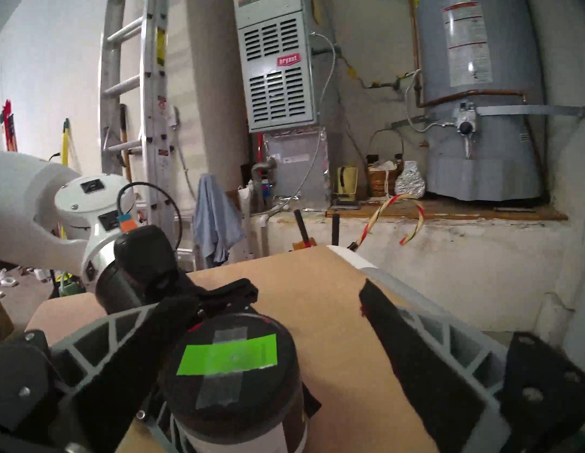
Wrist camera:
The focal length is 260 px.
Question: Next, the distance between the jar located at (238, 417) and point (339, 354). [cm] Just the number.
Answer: 15.8

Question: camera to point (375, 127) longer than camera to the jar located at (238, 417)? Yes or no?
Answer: Yes

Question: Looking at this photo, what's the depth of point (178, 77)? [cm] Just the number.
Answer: 133.8

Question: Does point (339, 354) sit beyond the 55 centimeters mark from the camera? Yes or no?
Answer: No

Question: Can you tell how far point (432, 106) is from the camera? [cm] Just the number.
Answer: 126.9

